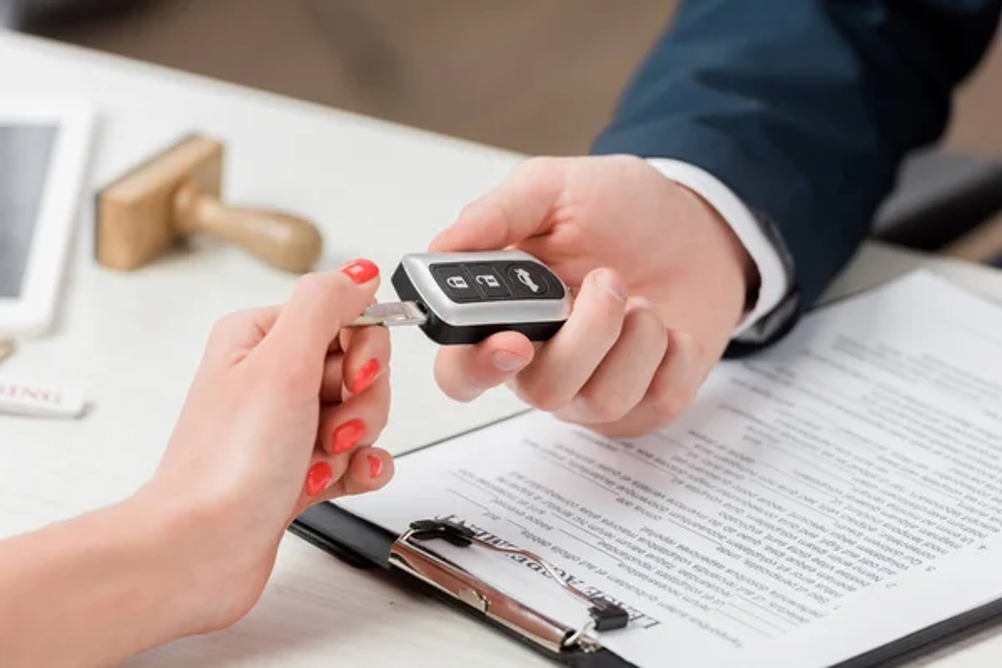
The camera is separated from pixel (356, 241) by 104.9cm.
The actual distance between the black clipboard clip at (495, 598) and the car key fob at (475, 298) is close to 10.5cm.
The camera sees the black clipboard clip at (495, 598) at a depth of 77.4cm.
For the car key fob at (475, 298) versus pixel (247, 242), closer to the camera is the car key fob at (475, 298).
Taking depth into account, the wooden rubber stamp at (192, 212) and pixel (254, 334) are 24.4cm apart.
